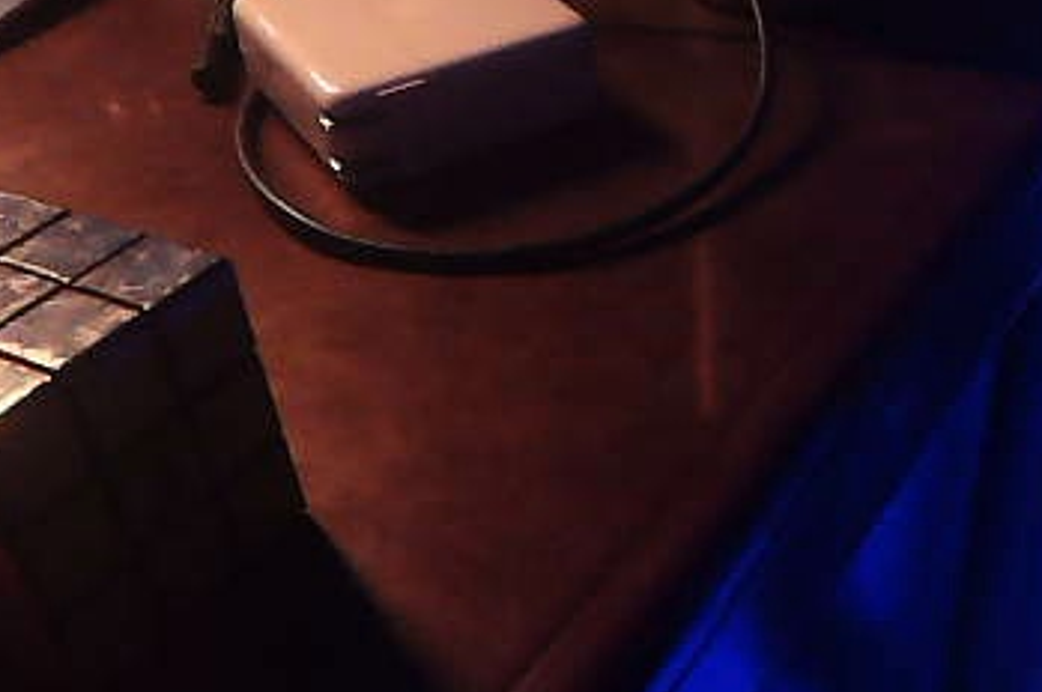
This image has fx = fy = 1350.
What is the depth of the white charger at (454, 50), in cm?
37.2
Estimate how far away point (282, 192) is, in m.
0.36
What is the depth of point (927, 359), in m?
0.33
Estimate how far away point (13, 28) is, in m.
0.45
